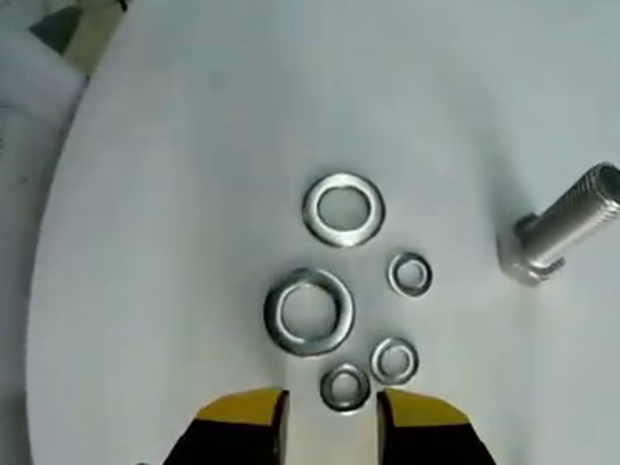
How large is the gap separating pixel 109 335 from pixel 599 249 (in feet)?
0.803

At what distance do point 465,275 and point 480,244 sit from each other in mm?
17

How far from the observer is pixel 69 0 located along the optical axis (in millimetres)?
1407

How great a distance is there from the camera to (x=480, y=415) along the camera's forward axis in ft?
0.379

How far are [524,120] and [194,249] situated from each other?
0.192m

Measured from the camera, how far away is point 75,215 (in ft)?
0.533

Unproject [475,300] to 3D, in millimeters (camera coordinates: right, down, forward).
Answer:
(69, 29, 135)

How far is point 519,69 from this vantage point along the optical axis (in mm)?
192

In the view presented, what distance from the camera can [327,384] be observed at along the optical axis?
125mm

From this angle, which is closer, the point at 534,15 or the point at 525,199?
the point at 525,199

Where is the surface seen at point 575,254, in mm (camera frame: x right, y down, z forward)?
(132, 10, 140)

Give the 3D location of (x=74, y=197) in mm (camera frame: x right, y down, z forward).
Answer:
(-133, -20, 167)

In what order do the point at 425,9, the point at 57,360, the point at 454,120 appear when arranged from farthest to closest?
the point at 425,9, the point at 454,120, the point at 57,360

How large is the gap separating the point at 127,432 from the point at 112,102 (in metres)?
0.193

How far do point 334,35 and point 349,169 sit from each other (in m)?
0.108

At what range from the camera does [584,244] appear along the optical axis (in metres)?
0.141

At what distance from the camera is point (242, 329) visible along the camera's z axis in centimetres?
13.6

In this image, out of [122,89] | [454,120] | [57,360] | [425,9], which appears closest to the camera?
[57,360]

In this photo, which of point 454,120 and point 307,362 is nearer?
point 307,362

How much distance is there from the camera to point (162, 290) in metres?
0.143

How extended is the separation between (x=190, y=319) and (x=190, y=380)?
26 millimetres

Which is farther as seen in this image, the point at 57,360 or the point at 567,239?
the point at 57,360

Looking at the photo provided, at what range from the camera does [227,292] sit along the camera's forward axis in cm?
14.2
